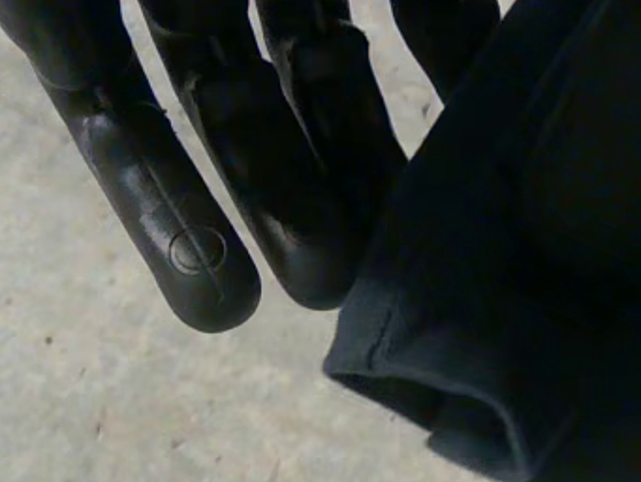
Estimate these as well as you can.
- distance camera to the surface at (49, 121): 54.0 centimeters.
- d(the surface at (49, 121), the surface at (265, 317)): 20.1 centimeters.
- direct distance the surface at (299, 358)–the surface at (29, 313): 18.1 centimeters.
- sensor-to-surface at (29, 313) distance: 50.9 centimeters.
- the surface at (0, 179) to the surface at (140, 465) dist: 21.5 centimeters.
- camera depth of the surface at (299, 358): 51.0 centimeters.
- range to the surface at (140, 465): 48.9 centimeters.
